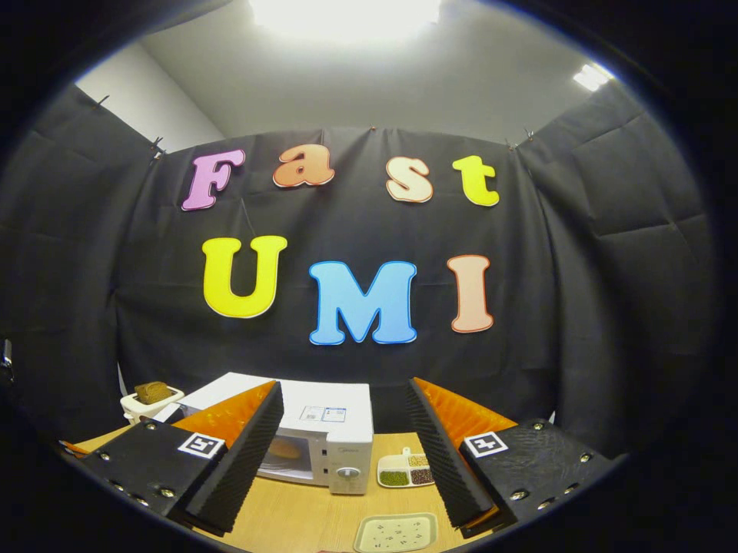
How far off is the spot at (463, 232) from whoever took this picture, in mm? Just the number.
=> 849
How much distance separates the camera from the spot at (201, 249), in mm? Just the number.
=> 722
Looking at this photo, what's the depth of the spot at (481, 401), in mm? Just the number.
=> 733
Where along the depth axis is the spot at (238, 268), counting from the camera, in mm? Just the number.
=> 754
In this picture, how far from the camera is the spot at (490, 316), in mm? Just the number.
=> 797
